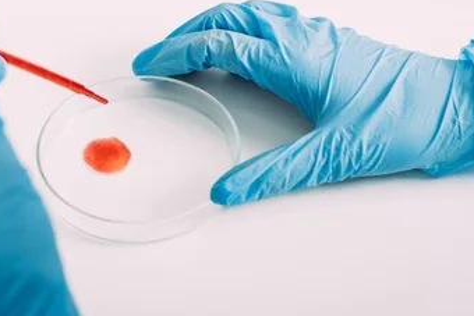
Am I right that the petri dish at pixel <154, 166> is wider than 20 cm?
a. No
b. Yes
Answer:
a
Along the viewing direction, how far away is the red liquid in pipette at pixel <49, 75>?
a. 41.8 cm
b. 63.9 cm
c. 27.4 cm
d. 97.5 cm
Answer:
b
